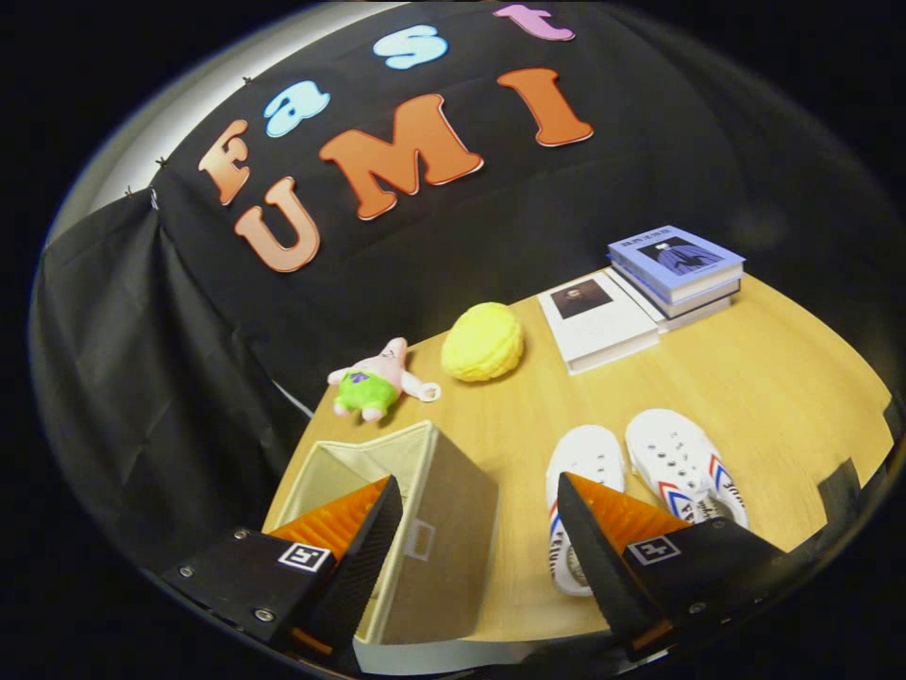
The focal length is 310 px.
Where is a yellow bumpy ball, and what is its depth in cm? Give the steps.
Position in the image: (482, 346)
Opposite edges: (444, 341), (522, 341)
Span in the image = 522 - 444 = 78 px
Physical span ≈ 13.1 cm
Distance = focal length · physical span / span in the image = 310 · 13.1 / 78 = 52.1 cm
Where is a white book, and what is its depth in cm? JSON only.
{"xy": [604, 329], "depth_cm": 46.4}
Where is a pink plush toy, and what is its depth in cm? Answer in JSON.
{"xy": [377, 379], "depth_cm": 58.2}
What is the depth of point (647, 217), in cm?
65.8
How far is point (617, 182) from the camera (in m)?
0.611
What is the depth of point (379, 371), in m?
0.599
